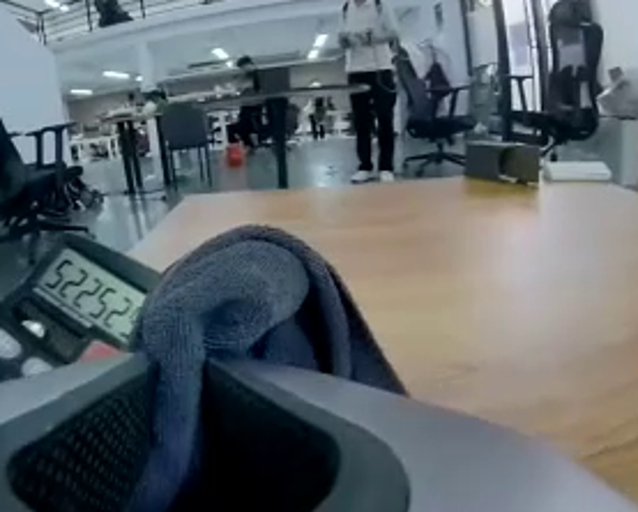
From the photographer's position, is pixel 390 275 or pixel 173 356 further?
pixel 390 275

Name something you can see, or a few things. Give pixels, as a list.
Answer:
- person (369,79)

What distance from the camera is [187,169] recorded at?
3685 mm

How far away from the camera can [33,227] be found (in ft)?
5.238

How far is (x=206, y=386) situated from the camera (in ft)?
0.334

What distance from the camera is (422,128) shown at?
2.992m

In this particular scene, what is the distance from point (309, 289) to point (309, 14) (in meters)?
6.675

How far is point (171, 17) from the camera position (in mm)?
4823

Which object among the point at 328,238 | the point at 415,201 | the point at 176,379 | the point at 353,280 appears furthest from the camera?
the point at 415,201

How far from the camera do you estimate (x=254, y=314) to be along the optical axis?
0.110 m

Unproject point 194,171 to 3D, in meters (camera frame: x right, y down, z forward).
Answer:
(-1.337, -0.919, 3.590)

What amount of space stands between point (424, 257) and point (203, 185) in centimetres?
291.8

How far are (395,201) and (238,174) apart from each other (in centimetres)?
311.5

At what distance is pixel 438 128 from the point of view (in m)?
2.950

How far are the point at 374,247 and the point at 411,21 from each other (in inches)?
262.71

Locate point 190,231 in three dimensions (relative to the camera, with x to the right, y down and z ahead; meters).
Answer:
(-0.221, -0.039, 0.579)

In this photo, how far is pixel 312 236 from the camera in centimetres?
55.7

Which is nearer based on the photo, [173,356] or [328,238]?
[173,356]
